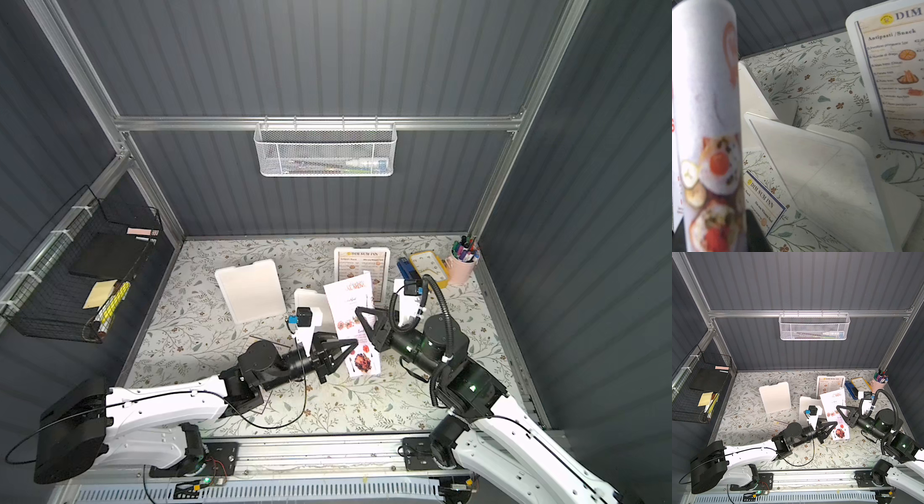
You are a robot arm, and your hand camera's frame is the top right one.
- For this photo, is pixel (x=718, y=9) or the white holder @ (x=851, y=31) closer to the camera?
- pixel (x=718, y=9)
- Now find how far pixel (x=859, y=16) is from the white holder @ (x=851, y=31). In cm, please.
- 2.0 centimeters
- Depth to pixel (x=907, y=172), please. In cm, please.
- 41.1 centimeters
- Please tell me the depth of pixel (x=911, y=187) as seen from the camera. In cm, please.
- 39.8 centimeters
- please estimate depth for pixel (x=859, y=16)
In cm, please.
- 32.0 centimeters
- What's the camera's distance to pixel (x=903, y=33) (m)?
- 0.318 meters
